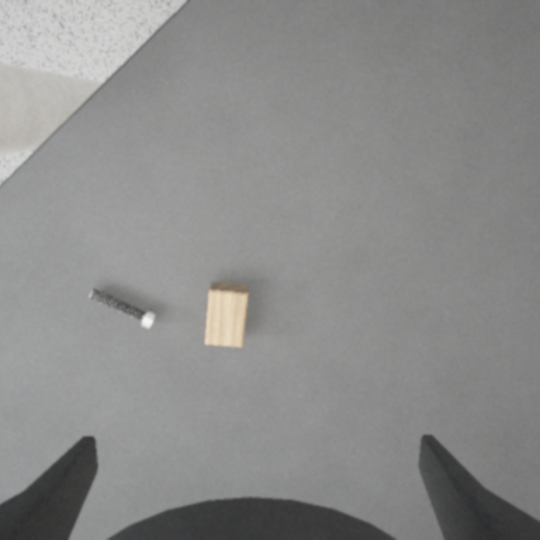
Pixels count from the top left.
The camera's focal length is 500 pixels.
To be in line with the bolt, the fingertips should slide 90 mm to the left.
Measured against the claw, the block lies left.
To line the gripper up with pixel (308, 290) in its own frame, it must move 2 mm up.
To bring the tool in line with pixel (308, 290), nudge it right.
Seen from the wrist camera, pixel (349, 101) is offset from the fingertips by 51 mm to the right.
The gripper's remaining advance to be level with the bolt is 161 mm.
